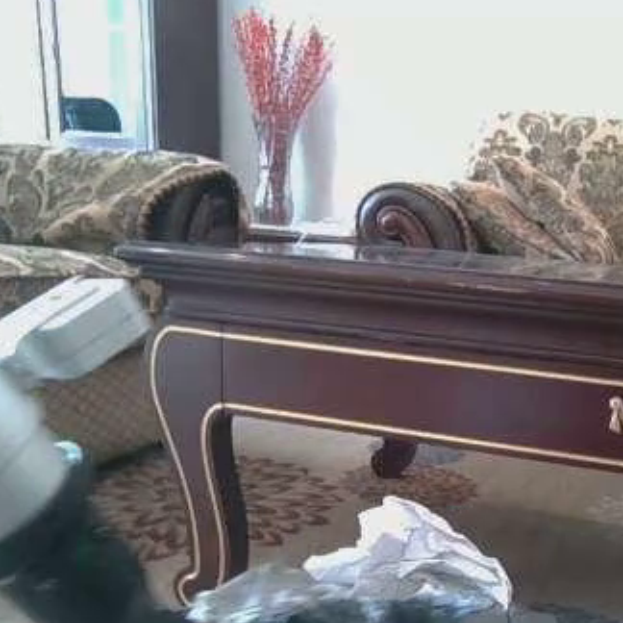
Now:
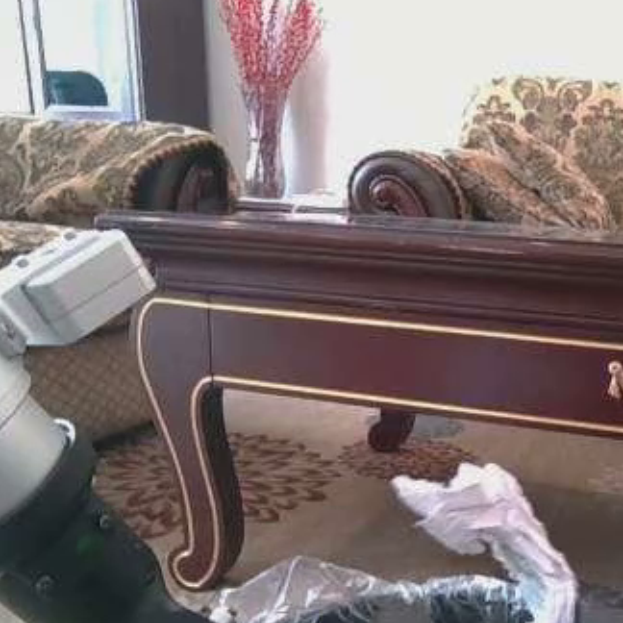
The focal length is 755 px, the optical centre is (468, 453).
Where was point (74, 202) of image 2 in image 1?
[89, 228]
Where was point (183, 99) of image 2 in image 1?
[196, 125]
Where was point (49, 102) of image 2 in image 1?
[64, 128]
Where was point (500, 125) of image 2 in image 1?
[506, 159]
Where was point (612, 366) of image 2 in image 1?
[613, 401]
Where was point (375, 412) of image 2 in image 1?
[379, 440]
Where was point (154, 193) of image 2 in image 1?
[168, 221]
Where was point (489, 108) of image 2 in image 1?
[495, 142]
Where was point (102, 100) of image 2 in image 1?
[117, 127]
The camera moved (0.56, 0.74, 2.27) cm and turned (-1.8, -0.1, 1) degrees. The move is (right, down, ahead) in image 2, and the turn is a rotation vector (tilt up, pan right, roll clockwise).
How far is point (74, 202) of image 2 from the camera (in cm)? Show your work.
In image 1: (89, 228)
Lens distortion: small
Without the rotation = (89, 228) rotated by (1.8, 0.1, -1) degrees = (83, 209)
Disparity in x = 83 - 74 = 9 px, too small to triangulate
Depth by eye ~ 150.7 cm
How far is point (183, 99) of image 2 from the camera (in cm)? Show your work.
In image 1: (196, 125)
Lens distortion: small
Without the rotation = (196, 125) rotated by (1.8, 0.1, -1) degrees = (188, 102)
Disparity in x = 188 - 183 = 5 px, too small to triangulate
Depth by eye ~ 285.5 cm
